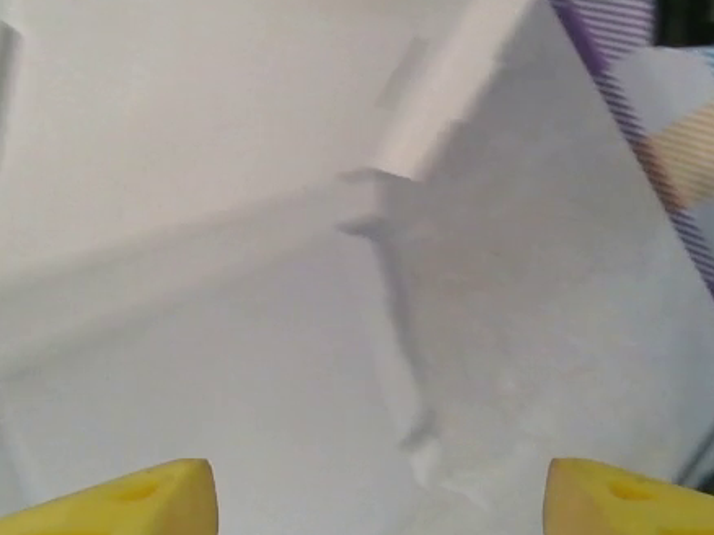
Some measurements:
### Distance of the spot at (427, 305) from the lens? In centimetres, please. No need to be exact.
42 centimetres

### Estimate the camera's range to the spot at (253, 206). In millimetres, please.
365 millimetres

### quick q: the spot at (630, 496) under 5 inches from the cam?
yep

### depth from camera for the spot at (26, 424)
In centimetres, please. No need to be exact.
27 centimetres

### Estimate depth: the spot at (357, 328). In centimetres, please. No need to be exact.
38 centimetres

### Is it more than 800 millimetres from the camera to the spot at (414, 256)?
nope

